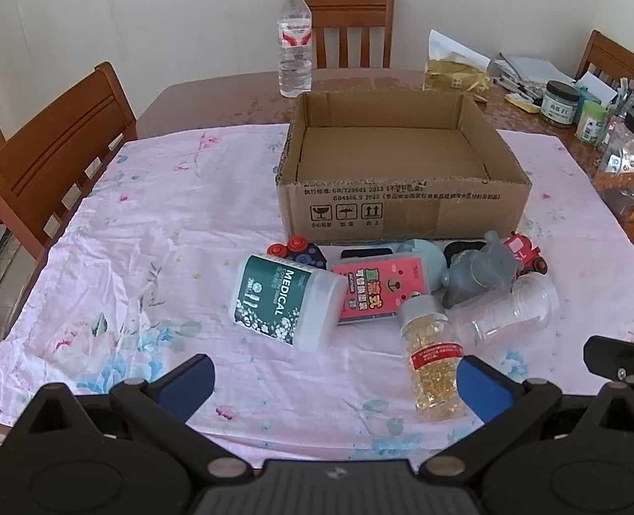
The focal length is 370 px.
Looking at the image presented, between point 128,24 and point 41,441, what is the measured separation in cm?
162.8

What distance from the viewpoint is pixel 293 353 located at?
29.8 centimetres

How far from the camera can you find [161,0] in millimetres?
1090

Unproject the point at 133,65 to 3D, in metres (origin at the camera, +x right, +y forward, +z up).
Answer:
(-0.782, 1.276, 0.811)

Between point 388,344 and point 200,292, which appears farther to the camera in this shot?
point 200,292

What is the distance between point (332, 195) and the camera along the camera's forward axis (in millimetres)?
334

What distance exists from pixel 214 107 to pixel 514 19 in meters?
1.302

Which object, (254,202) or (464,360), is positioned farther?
(254,202)

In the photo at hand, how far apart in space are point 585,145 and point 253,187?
0.592 meters

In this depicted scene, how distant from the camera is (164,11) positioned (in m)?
1.124

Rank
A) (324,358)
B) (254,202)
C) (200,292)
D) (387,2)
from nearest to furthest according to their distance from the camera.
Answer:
(324,358) → (200,292) → (254,202) → (387,2)

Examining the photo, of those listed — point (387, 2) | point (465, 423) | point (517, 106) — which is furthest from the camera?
point (387, 2)

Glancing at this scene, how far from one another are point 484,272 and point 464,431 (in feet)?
0.408

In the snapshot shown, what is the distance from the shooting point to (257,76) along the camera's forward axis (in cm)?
75.6

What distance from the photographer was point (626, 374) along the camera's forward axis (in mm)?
103

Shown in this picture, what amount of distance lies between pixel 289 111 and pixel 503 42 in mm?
1201

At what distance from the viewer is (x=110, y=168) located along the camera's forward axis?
20.67 inches

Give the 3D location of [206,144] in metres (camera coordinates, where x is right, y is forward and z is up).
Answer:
(-0.172, 0.539, 0.174)

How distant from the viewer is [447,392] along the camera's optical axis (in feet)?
0.755

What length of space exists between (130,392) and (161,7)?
1547 mm

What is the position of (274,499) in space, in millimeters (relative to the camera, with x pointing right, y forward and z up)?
(-7, 50, -38)

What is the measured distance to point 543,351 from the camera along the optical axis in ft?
0.913

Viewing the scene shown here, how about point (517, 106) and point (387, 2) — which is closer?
point (517, 106)
